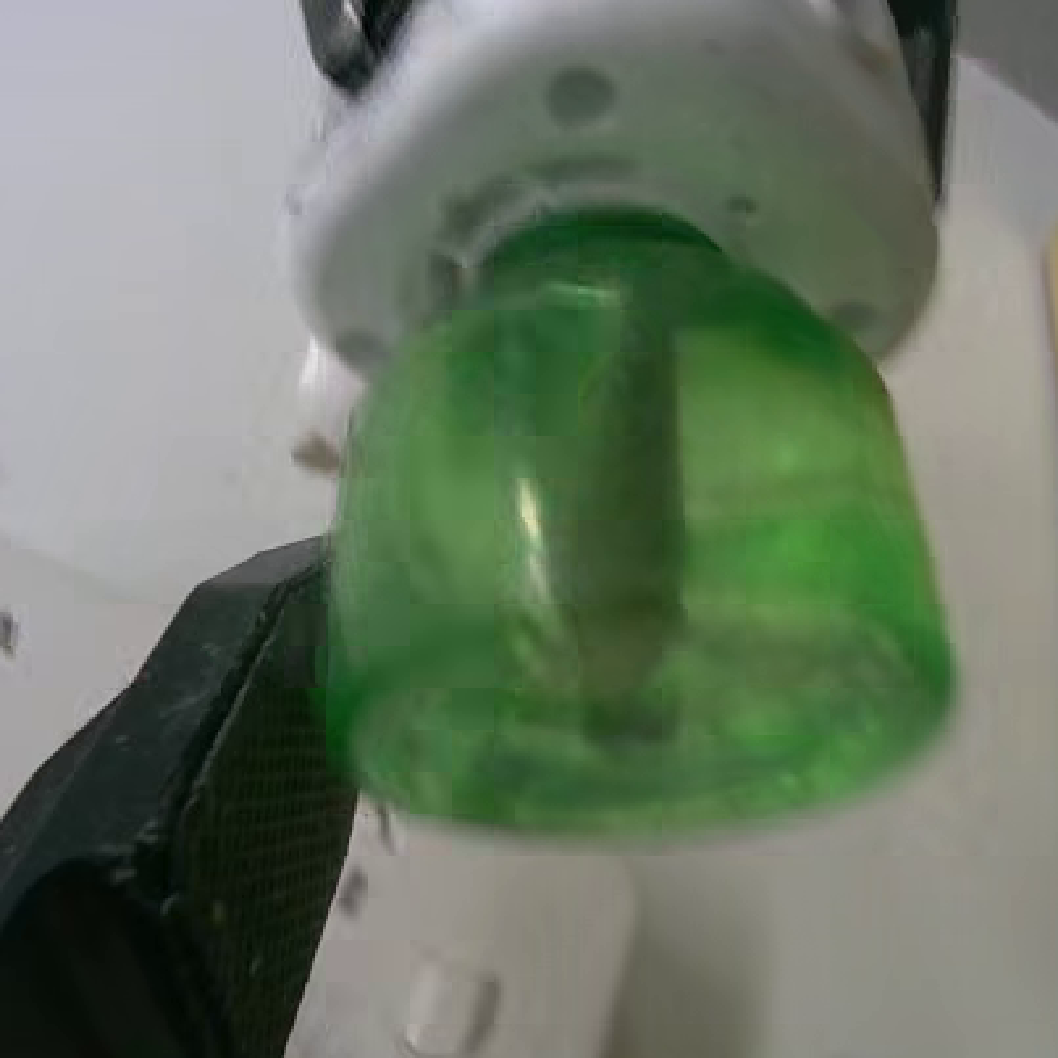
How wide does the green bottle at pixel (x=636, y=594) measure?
Somewhere near 4.2 centimetres.

